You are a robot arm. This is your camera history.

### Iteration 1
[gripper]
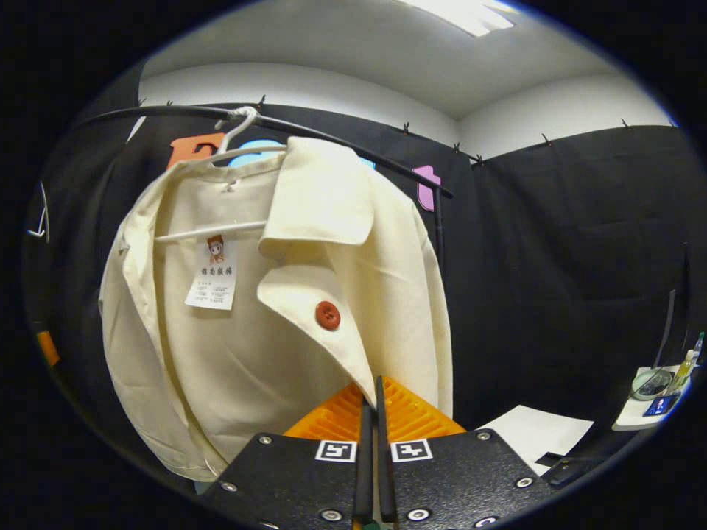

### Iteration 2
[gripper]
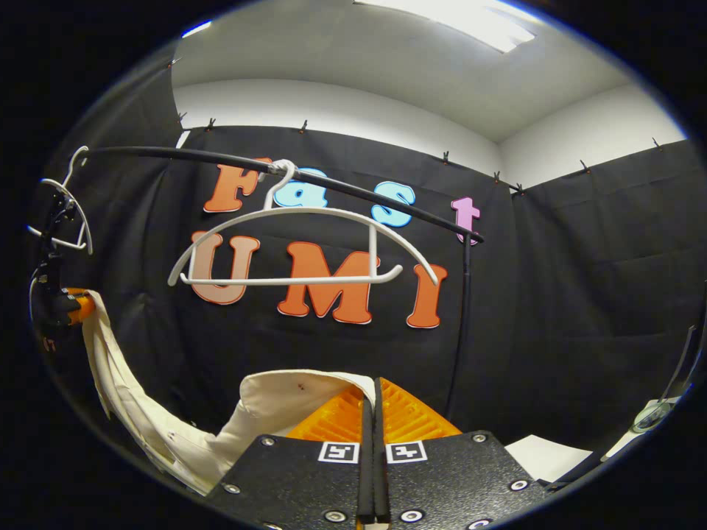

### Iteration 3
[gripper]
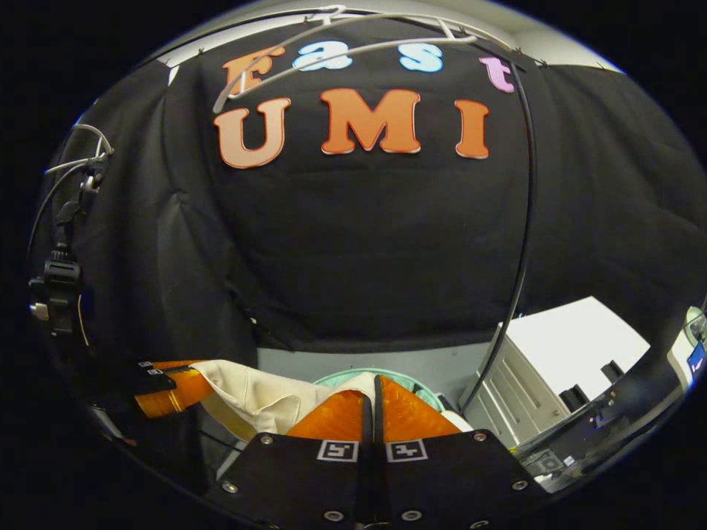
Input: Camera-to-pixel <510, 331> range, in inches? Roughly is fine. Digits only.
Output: 20
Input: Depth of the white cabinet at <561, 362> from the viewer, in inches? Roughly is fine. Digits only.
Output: 14
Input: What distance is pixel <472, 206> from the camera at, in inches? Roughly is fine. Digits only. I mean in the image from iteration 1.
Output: 49
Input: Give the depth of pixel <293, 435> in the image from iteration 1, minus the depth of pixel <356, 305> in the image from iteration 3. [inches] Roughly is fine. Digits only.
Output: -36
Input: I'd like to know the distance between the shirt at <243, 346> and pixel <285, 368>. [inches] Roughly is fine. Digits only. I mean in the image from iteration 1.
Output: 2
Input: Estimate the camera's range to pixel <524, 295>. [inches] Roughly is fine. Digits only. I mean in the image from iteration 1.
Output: 39
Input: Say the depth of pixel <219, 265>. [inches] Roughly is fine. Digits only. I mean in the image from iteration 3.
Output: 36
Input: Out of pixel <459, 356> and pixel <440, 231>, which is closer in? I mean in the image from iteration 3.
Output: pixel <440, 231>
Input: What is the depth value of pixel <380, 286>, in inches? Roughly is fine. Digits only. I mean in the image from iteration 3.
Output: 37
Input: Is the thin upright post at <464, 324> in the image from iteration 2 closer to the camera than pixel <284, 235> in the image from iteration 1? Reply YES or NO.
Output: NO
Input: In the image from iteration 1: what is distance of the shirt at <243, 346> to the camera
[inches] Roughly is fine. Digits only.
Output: 7
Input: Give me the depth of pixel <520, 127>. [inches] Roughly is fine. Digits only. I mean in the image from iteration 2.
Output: 60
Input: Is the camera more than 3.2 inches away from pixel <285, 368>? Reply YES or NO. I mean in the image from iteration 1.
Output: YES
